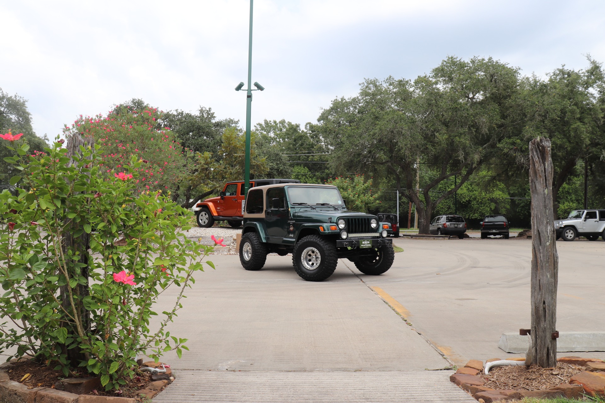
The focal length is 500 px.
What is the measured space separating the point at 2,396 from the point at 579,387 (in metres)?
3.97

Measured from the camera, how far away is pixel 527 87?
3030 centimetres

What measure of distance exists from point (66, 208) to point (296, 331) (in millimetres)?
3179

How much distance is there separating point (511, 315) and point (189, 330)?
4.23m

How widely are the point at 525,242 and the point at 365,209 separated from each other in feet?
34.4

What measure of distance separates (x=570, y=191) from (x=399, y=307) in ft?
199

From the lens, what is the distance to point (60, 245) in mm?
3303

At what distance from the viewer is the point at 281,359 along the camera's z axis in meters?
4.61

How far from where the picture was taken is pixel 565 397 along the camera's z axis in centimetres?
347

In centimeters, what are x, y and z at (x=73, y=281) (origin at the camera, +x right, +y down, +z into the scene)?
(-150, 53, 326)

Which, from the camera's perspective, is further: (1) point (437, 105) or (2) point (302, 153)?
(2) point (302, 153)

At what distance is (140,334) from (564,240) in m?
29.6

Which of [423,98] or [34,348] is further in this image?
[423,98]

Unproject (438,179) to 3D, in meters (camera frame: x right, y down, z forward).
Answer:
(8.99, -1.47, 32.94)

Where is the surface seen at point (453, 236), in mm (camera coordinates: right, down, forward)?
(11110, 2601, 36469)

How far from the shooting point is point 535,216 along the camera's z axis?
394 cm

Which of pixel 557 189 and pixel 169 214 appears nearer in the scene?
pixel 169 214

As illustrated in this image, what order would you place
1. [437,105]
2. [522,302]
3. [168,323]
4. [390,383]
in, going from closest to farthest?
[390,383], [168,323], [522,302], [437,105]

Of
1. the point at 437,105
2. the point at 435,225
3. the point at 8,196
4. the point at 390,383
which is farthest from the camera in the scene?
the point at 435,225

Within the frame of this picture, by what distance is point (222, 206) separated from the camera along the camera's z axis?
73.6 ft

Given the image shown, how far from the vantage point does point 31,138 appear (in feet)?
150

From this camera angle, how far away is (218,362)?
4496 mm

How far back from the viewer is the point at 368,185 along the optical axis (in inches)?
1176
